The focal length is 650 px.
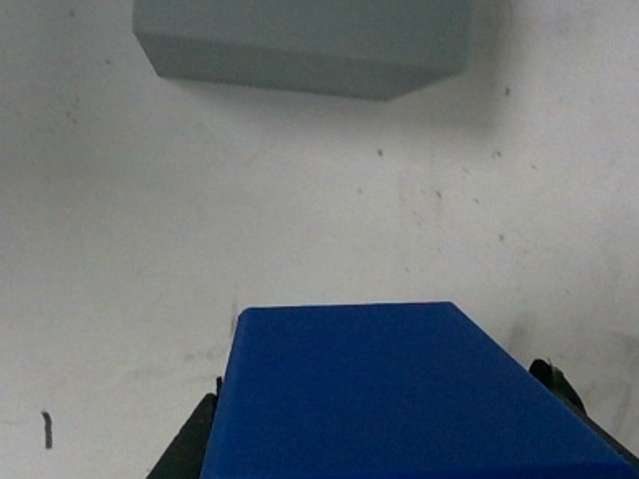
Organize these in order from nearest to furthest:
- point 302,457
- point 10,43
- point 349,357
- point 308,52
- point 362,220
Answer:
point 302,457
point 349,357
point 308,52
point 10,43
point 362,220

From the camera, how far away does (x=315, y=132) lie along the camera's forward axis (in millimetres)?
257

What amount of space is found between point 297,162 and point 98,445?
0.137 meters

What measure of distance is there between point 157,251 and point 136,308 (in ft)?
0.078

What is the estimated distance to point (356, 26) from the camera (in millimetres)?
177

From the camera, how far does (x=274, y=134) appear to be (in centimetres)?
25.3

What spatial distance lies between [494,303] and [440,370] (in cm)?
19.6

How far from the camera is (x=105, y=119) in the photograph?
0.239m

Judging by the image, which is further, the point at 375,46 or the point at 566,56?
the point at 566,56

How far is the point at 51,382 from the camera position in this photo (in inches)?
9.65

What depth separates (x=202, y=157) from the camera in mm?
248

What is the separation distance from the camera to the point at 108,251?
9.62 inches

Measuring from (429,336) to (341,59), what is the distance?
0.100m

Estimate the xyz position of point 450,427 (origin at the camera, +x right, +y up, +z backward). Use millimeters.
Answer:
(15, -21, -74)

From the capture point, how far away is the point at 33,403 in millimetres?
245

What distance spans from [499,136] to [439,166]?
2.9 centimetres

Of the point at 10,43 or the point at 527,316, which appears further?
the point at 527,316

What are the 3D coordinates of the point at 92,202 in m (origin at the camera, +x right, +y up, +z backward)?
(-0.085, 0.014, -0.241)

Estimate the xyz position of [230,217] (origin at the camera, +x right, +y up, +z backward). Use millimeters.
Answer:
(-35, 9, -253)

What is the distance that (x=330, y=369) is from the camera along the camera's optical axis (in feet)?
0.298

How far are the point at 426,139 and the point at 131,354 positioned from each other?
0.477 ft

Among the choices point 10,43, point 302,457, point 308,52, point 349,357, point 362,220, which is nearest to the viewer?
point 302,457

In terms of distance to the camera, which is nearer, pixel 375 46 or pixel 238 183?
pixel 375 46
